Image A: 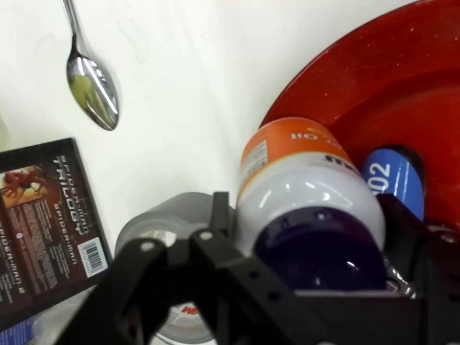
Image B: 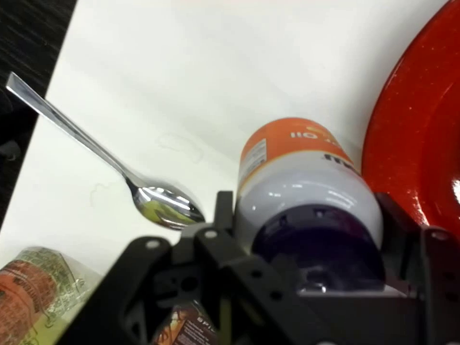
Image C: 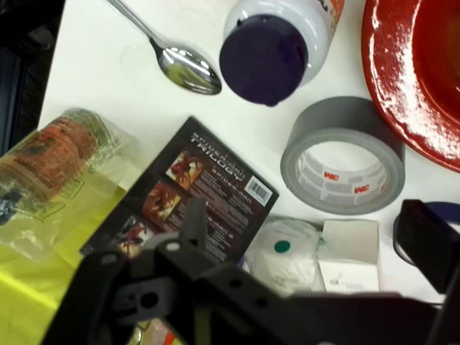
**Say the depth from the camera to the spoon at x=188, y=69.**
Depth: 33.6 cm.

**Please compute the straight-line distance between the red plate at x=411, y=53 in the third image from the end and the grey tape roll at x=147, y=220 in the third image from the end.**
roughly 19.0 cm

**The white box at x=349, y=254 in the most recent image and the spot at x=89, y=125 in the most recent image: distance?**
~33.0 cm

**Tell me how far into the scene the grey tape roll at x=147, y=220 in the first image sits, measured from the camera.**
The grey tape roll at x=147, y=220 in the first image sits about 24.6 cm away.

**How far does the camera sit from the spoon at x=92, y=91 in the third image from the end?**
Approximately 30.5 cm.

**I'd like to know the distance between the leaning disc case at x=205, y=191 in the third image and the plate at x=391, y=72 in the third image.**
About 20.8 cm.

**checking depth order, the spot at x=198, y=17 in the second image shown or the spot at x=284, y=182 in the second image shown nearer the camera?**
The spot at x=284, y=182 in the second image shown is closest.

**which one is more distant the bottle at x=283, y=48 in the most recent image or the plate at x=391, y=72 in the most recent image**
The plate is deeper.

